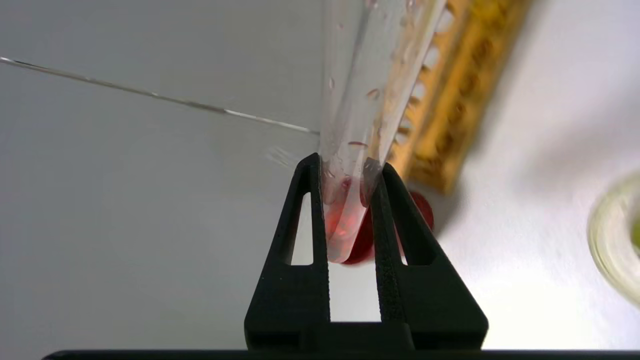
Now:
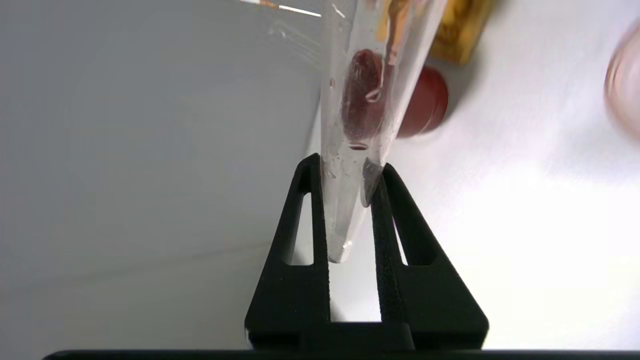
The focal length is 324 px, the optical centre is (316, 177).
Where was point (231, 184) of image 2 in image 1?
[204, 291]
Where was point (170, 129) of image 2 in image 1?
[146, 234]
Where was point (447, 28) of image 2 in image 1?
[431, 161]
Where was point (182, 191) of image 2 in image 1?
[148, 300]
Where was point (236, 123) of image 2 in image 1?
[217, 228]
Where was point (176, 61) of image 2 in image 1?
[164, 168]
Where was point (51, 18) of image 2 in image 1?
[44, 126]
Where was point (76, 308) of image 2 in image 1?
out of view
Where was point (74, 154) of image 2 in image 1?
[30, 262]
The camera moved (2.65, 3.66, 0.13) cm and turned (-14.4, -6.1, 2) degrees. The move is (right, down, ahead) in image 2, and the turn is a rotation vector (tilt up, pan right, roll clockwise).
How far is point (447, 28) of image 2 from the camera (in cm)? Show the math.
In image 1: (431, 161)
Lens distortion: small
Corrected for the turn = (431, 161) rotated by (14.4, 6.1, -2) degrees = (476, 69)
Shift in y = 69 − 28 = 41 px
Pixels from centre = 69 − 177 = -108 px
Depth = (focal length × move down − pixels from centre × move ahead) ÷ shift = (324 × 3.66 − (-108) × 0.13) ÷ 41 = (1185.84 − (-14.04)) ÷ 41 = 1199.88 ÷ 41 = 29.3 cm
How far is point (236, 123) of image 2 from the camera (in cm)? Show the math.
In image 1: (217, 228)
Lens distortion: small
Corrected for the turn = (217, 228) rotated by (14.4, 6.1, -2) degrees = (255, 148)
Shift in y = 148 − 123 = 25 px
Pixels from centre = 148 − 177 = -29 px
Depth = (focal length × move down − pixels from centre × move ahead) ÷ shift = (324 × 3.66 − (-29) × 0.13) ÷ 25 = (1185.84 − (-3.77)) ÷ 25 = 1189.61 ÷ 25 = 47.6 cm
